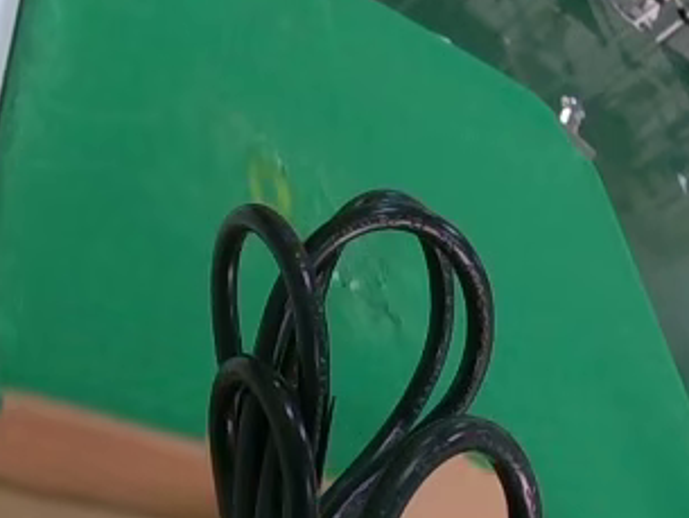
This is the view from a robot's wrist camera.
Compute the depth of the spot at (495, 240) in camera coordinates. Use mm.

709

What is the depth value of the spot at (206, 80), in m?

0.573

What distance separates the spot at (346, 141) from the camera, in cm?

64.5

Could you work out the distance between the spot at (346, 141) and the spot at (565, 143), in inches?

13.3

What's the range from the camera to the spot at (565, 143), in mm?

907

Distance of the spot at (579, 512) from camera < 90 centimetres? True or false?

True

